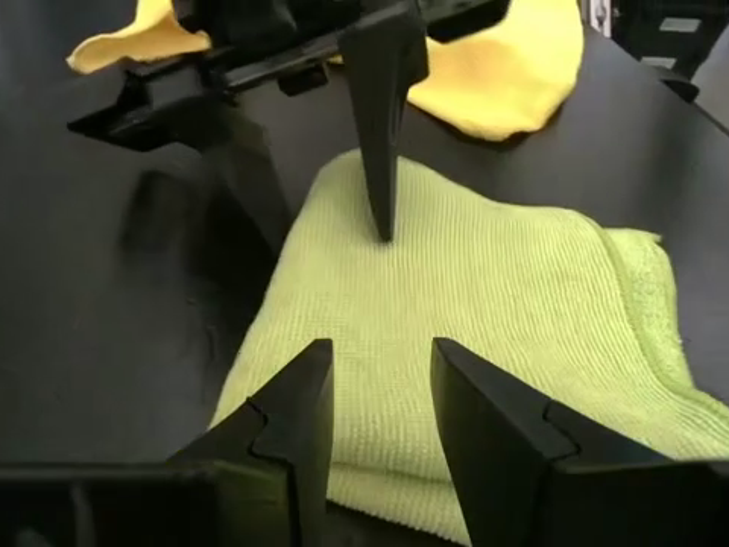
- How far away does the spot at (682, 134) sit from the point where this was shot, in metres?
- Close to 0.326 metres.
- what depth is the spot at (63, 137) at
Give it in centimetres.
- Estimated at 24.9 centimetres.
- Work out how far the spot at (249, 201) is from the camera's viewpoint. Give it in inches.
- It's about 8.0 inches away.
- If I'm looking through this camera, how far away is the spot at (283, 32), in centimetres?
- 18.7 centimetres from the camera.
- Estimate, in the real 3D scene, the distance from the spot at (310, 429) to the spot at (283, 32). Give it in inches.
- I'd say 6.5 inches.
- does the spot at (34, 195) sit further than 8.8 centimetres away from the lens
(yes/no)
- Yes.
